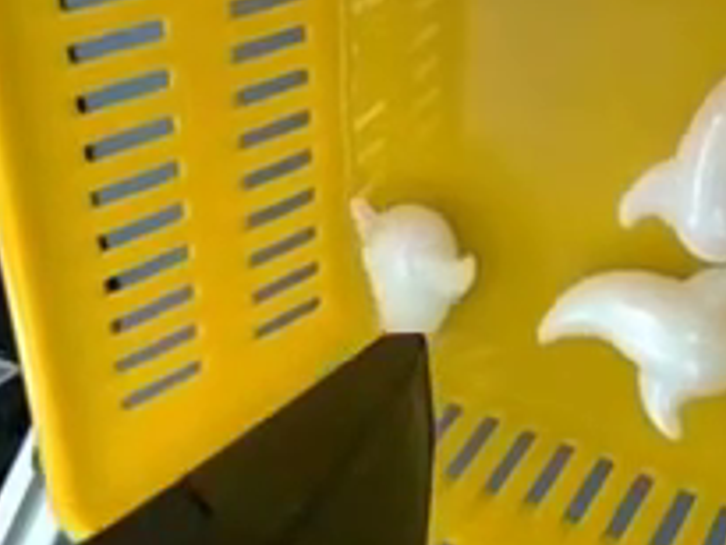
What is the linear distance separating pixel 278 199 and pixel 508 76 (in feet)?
0.141

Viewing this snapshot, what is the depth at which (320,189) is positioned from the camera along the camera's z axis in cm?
19.1

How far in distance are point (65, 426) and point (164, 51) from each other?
0.183 ft

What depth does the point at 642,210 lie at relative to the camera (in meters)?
0.156

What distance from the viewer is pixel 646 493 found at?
17.6 centimetres

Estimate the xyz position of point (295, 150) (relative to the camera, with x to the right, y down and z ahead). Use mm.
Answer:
(-10, -19, 184)

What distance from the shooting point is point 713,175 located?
0.138m

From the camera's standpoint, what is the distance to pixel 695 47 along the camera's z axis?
0.146 meters

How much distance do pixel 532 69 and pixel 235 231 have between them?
0.173ft

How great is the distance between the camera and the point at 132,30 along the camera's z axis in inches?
6.21

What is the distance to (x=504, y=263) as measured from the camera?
0.601 feet

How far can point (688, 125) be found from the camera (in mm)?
152

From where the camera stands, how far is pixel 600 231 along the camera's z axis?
16.9 centimetres

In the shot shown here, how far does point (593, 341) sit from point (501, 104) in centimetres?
4.0

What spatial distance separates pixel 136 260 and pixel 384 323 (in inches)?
1.71

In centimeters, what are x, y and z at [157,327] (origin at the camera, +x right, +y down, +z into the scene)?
(-3.0, 0.8, 17.9)

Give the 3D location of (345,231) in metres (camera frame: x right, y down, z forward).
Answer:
(-0.002, -0.007, 0.197)
